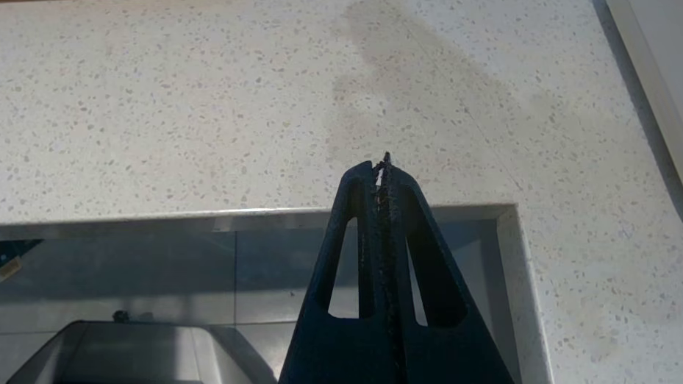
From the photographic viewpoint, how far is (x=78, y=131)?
12.05 inches

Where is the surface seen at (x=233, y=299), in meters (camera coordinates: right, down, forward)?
(-0.245, 0.243, 1.058)

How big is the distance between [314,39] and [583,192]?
21.0 cm

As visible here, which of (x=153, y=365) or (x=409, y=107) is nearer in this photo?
(x=409, y=107)

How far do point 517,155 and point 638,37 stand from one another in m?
0.11

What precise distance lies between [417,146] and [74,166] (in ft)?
0.73

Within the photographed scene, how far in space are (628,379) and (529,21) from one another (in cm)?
25.0

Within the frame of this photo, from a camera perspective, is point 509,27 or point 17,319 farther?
point 17,319

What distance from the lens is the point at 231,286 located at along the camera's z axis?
1.07m

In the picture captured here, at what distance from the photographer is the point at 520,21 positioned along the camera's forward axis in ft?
1.17

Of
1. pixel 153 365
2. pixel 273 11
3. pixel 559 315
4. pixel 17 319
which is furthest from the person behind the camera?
pixel 17 319

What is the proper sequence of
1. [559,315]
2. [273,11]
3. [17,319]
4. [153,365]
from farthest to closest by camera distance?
1. [17,319]
2. [153,365]
3. [273,11]
4. [559,315]

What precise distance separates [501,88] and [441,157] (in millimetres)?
70

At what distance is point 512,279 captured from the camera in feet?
1.01

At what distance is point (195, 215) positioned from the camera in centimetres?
29.2

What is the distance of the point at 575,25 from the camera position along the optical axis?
0.36m

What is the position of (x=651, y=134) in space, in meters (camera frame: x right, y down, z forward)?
(0.212, -0.039, 0.329)

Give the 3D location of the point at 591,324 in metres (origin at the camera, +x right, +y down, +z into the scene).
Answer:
(0.149, 0.080, 0.284)

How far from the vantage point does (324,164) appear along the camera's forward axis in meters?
0.31

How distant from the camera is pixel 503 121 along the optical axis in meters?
0.33

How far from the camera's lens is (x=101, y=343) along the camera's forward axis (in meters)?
0.86

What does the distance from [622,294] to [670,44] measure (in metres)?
0.16

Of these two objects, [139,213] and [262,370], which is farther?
[262,370]
